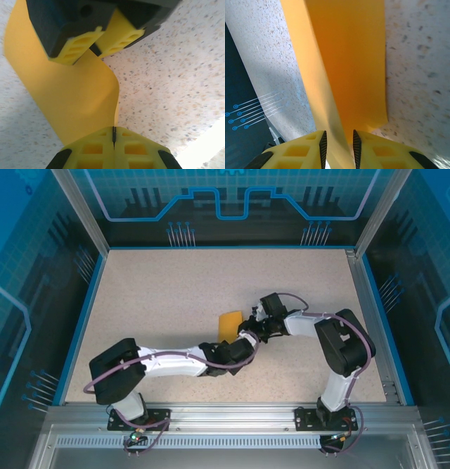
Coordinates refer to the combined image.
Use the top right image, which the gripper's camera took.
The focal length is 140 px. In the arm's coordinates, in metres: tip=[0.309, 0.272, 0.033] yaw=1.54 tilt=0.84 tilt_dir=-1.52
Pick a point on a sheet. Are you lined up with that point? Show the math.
Sheet: at (348, 63)
Going straight down, the gripper lands at: (341, 136)
Error right in the image ≈ -0.002 m
Error up in the image ≈ 0.050 m
Image right, in the arm's axes = (cos(yaw), sin(yaw)) = (cos(1.54), sin(1.54)) = (0.031, 1.000)
Image up, in the arm's axes = (-sin(yaw), cos(yaw)) = (-1.000, 0.031)
Move = error right × image right + error up × image up = -0.002 × (0.031, 1.000) + 0.050 × (-1.000, 0.031) = (-0.050, 0.000) m
Goal = tip + move = (0.309, 0.272) + (-0.050, 0.000) = (0.259, 0.272) m
Distance to move = √((-0.050)² + 0.000²) = 0.050 m
Lined up (within 0.02 m)? 0.050 ≥ 0.02, so no
